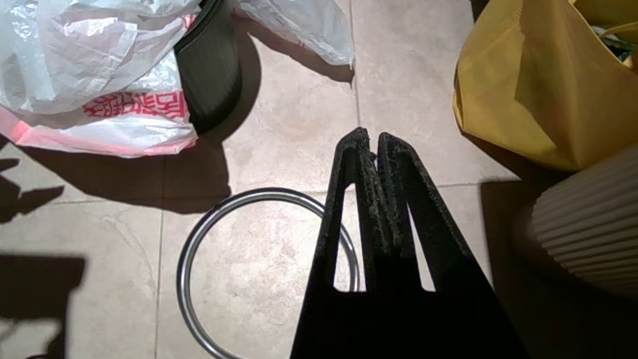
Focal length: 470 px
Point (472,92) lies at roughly 0.700 m from the camera.
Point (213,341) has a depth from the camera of 0.651 m.
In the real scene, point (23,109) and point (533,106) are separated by 0.586 m, point to point.
